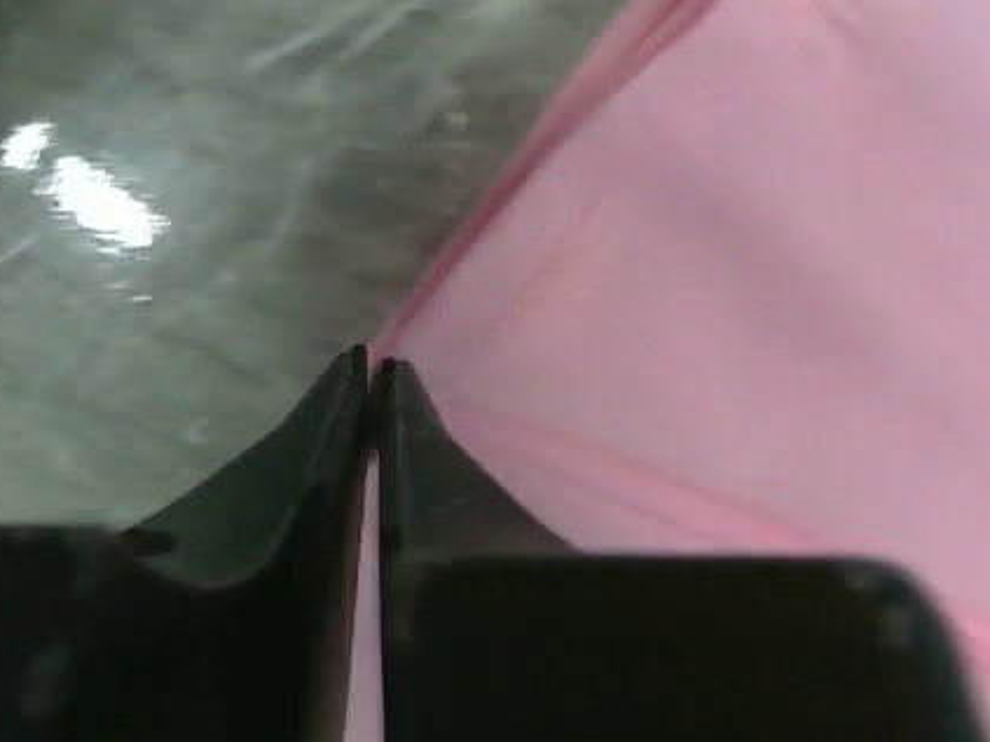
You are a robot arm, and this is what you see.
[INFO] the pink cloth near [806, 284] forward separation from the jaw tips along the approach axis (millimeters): 32
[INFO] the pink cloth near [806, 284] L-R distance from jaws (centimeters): 8.3 right
